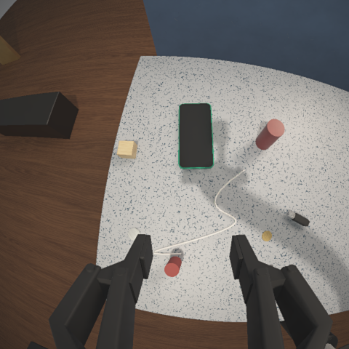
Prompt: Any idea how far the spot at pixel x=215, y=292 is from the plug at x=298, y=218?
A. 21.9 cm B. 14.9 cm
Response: A.

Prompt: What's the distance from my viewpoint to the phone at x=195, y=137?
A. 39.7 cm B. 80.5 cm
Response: A.

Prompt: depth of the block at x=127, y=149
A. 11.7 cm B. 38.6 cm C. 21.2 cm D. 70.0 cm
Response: B.

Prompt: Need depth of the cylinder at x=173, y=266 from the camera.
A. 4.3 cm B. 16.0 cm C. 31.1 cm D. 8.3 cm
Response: C.

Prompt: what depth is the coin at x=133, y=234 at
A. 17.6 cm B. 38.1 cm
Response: B.

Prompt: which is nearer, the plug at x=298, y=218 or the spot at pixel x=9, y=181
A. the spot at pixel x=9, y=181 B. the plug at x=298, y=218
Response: B.

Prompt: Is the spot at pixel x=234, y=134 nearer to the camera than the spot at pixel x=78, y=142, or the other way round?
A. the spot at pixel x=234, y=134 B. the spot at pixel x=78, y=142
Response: A.

